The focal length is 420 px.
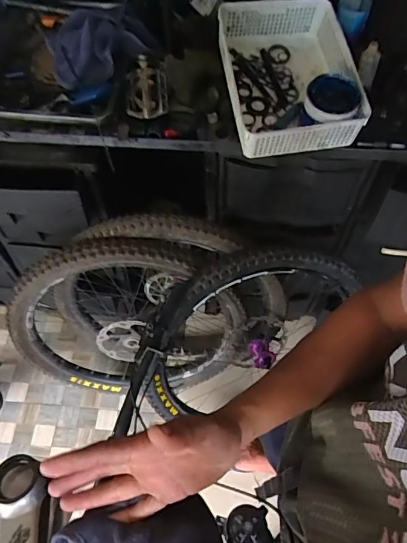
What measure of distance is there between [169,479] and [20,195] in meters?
0.85

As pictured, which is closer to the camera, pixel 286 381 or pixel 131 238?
pixel 286 381

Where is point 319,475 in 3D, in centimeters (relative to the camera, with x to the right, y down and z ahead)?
(11.6, 20.3, 41.2)

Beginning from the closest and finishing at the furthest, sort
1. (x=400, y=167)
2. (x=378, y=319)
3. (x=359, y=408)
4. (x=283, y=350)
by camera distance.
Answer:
(x=359, y=408)
(x=378, y=319)
(x=400, y=167)
(x=283, y=350)

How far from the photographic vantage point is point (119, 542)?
376 mm

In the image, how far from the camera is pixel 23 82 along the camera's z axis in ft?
3.10

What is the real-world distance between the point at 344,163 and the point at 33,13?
830 mm

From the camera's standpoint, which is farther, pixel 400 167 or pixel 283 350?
pixel 283 350

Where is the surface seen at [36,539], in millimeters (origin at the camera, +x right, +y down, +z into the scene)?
(-164, 263, 411)

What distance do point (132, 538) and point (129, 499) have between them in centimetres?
3.3

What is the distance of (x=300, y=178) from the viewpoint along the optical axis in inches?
38.13

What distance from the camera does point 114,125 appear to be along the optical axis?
0.92 meters

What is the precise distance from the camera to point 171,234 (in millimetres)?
1033

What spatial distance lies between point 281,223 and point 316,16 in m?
0.47

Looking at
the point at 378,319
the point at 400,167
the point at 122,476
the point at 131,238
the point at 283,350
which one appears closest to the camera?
the point at 122,476

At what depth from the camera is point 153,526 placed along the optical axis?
39.2 cm

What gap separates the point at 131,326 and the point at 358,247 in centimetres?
69.9

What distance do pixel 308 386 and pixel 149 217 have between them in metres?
0.68

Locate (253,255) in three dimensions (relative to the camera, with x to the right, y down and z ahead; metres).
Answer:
(0.122, -0.037, 1.012)

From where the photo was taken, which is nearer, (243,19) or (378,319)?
(378,319)

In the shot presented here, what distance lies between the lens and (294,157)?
890 millimetres

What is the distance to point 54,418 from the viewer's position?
145.1 centimetres

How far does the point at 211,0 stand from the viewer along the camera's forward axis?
1046 millimetres
